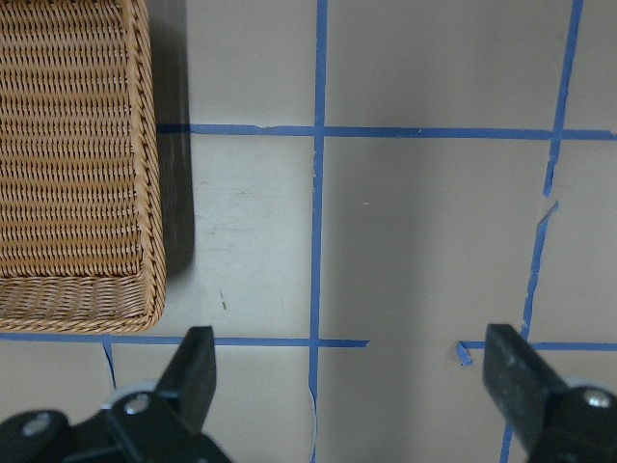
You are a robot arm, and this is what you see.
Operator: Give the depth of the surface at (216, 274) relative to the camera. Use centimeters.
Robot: 49.6cm
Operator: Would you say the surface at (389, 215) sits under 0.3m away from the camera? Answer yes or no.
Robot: No
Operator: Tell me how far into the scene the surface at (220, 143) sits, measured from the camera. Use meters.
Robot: 0.457m
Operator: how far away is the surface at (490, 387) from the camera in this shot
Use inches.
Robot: 5.6in
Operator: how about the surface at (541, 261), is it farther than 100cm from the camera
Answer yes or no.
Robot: No
